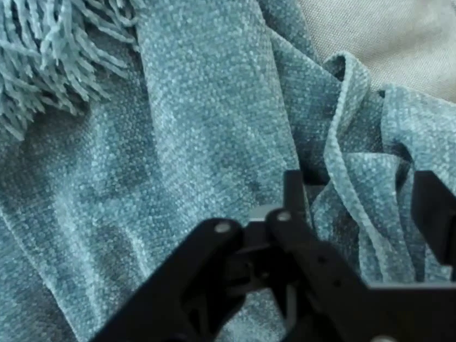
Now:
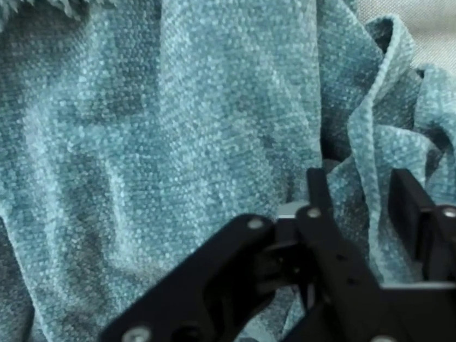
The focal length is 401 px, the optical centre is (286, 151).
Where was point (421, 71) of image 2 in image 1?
[382, 92]
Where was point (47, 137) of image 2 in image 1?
[75, 217]
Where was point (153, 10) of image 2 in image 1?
[141, 93]
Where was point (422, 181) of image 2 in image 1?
[394, 194]
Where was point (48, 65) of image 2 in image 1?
[65, 157]
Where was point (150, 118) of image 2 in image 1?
[155, 183]
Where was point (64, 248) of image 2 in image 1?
[104, 306]
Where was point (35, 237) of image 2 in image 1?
[79, 301]
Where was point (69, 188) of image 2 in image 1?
[99, 255]
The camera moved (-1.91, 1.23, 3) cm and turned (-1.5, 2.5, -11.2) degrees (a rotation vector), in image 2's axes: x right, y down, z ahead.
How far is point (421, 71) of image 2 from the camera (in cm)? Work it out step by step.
Same point in image 1: (382, 92)
Lens distortion: small
With the camera's turn undone = (382, 92) rotated by (1.5, -2.5, 11.2) degrees = (375, 100)
Disparity in x = 375 − 421 = -46 px
Pixels from centre = 375 − 286 = 89 px
Depth = (focal length × move right − pixels from centre × move ahead) ÷ disparity = (401 × (-1.91) − 89 × 3) ÷ (-46) = (-765.91 − 267) ÷ (-46) = -1032.91 ÷ (-46) = 22.5 cm
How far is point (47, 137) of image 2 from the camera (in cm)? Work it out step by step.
Same point in image 1: (75, 217)
Lens distortion: small
With the camera's turn undone = (75, 217) rotated by (1.5, -2.5, 11.2) degrees = (45, 163)
Disparity in y = 163 − 137 = 26 px
Pixels from centre = 163 − 151 = 12 px
Depth = (focal length × move down − pixels from centre × move ahead) ÷ disparity = (401 × 1.23 − 12 × 3) ÷ 26 = (493.23 − 36) ÷ 26 = 457.23 ÷ 26 = 17.6 cm
